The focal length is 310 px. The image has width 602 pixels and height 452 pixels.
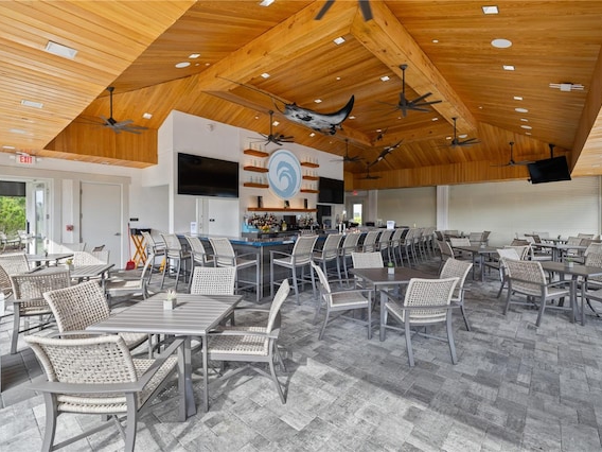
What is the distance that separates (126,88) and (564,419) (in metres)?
7.65

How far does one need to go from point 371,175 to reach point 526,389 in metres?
12.5

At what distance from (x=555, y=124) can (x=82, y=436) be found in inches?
351

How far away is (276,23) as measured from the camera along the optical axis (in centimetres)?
426

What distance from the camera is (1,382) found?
2.61m

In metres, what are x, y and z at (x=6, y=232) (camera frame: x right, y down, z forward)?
(-6.99, 0.16, 7.47)

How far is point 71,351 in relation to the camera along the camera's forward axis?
147cm

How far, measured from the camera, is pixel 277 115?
26.7 ft

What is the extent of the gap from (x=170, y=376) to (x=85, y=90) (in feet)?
10.7

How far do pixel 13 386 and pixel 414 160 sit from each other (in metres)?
12.9

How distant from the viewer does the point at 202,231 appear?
8.47m

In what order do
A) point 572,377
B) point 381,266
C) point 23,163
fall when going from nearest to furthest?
1. point 572,377
2. point 381,266
3. point 23,163

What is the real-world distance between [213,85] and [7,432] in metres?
5.47

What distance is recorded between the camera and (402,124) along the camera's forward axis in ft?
30.6

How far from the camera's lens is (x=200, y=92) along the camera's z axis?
6.69 meters

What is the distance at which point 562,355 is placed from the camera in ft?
10.2

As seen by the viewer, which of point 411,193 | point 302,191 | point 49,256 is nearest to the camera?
point 49,256

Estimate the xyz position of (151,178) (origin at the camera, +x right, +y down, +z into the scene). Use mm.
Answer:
(-3845, -1209, 8036)

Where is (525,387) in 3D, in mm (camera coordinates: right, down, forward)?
(1815, 1308, 2512)

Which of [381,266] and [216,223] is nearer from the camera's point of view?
[381,266]

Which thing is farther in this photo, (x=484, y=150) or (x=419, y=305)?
(x=484, y=150)

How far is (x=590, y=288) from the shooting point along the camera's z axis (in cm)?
476

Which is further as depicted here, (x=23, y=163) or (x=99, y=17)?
(x=23, y=163)
